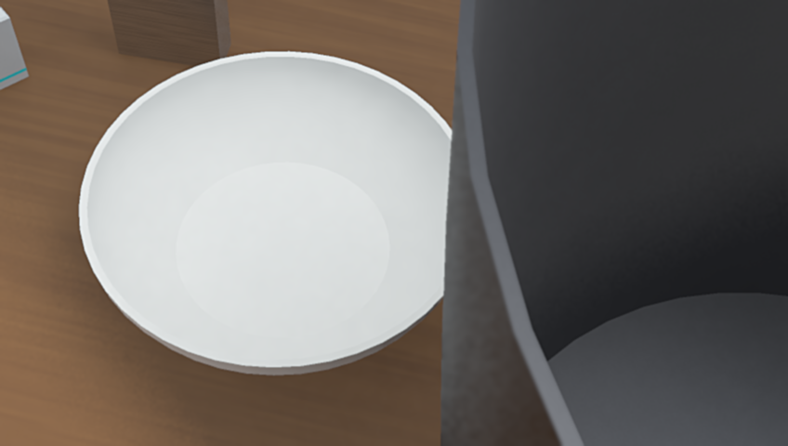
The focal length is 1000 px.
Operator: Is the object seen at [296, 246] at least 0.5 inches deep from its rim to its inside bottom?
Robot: Yes.
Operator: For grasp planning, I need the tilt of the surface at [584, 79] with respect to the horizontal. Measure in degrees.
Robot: 84 degrees.
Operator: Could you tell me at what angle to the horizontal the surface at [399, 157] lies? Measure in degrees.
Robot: 44 degrees.
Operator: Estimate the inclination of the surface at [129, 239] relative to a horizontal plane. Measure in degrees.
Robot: 44 degrees.
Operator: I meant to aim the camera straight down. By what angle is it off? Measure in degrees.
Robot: 36 degrees.
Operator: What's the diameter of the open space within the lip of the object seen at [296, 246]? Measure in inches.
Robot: 4.6 inches.
